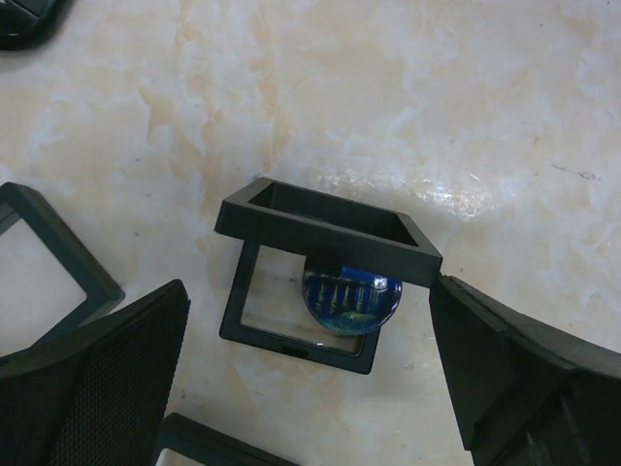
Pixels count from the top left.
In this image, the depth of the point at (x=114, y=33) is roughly 20.9 cm.
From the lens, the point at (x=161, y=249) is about 20.0 cm away.
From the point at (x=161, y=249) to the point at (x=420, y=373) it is 13.6 cm.
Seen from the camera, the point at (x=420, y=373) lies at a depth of 19.7 cm.
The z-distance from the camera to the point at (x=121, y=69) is 20.8 cm.
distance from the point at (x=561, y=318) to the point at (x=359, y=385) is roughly 10.3 cm
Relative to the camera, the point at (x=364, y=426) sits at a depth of 19.4 cm.
